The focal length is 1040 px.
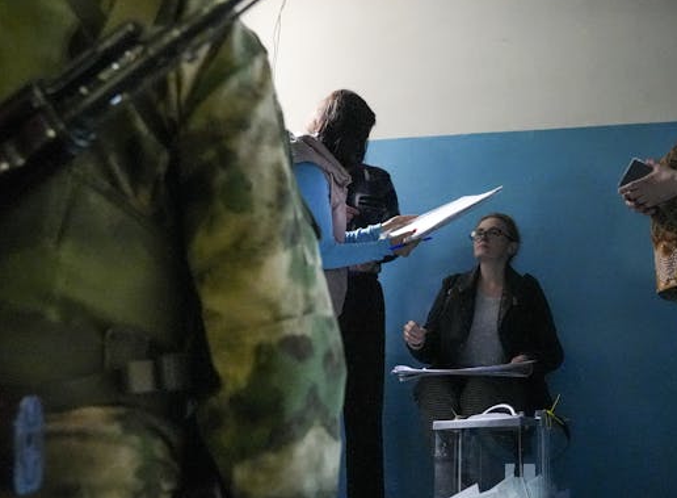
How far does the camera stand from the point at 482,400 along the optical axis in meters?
3.24

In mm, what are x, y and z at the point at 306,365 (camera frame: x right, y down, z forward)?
(-22, 81, 724)

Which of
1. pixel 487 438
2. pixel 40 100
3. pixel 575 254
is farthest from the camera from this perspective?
pixel 575 254

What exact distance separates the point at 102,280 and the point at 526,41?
11.8 ft

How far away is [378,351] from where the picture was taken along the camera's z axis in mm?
3385

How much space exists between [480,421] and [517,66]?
5.88 ft

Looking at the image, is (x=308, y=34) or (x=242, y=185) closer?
(x=242, y=185)

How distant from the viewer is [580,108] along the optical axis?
13.1ft

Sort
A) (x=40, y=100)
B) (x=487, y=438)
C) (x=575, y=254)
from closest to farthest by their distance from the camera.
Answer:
(x=40, y=100), (x=487, y=438), (x=575, y=254)

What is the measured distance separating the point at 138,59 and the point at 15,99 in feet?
0.27

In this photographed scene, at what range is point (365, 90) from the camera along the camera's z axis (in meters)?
4.20

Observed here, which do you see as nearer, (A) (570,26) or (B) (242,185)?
(B) (242,185)

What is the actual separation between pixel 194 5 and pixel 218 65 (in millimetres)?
53

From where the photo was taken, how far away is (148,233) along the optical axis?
74cm

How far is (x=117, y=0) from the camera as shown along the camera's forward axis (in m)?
0.76

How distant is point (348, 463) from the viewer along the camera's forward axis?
3.21m

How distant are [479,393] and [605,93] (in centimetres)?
139

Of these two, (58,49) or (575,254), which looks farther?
(575,254)

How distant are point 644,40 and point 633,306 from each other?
39.6 inches

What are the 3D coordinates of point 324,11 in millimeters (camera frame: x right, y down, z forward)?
(-58, -987, 4321)

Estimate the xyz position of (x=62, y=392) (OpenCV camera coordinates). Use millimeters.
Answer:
(-183, 95, 684)

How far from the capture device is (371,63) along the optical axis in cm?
422

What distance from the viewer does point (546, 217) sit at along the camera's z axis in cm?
398
